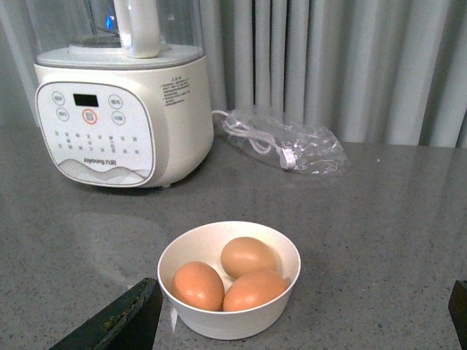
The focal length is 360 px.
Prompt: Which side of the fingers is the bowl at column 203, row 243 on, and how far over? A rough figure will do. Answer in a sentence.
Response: Laterally, the bowl lies away from the gripper tips by 7 cm left.

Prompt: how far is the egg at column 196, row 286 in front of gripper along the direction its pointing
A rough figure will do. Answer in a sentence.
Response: Looking down the gripper's axis, the fingertips are behind the egg at column 196, row 286 by 14 cm.

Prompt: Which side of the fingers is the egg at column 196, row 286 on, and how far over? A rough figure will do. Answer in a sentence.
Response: The lateral move that lines the hand up with the egg at column 196, row 286 is 7 cm left.

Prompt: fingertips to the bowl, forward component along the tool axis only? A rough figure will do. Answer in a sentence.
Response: The fingertips would come level with the bowl after a forward move of 21 cm.

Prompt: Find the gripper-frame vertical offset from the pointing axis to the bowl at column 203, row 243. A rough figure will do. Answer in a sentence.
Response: The up/down offset of the bowl at column 203, row 243 from the tool axis, in the gripper's own frame, is 13 cm down.

